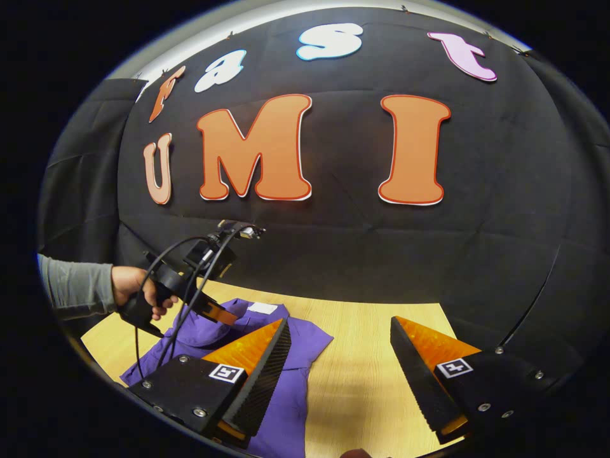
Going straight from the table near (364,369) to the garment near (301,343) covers 16.5 centimetres.
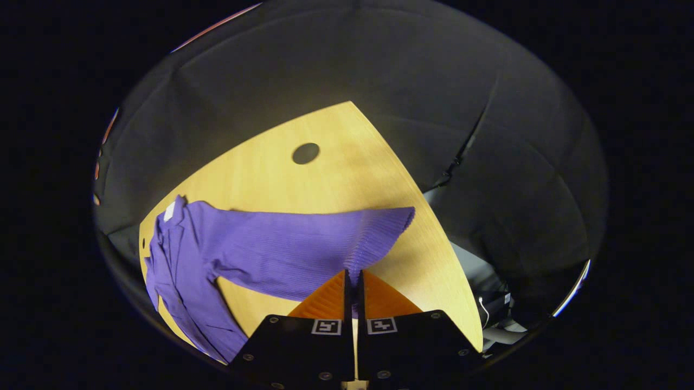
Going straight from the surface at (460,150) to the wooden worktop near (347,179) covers 48.1 centimetres.
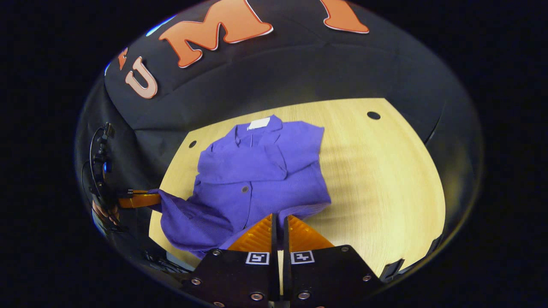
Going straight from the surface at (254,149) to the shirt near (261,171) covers 9.7 centimetres.
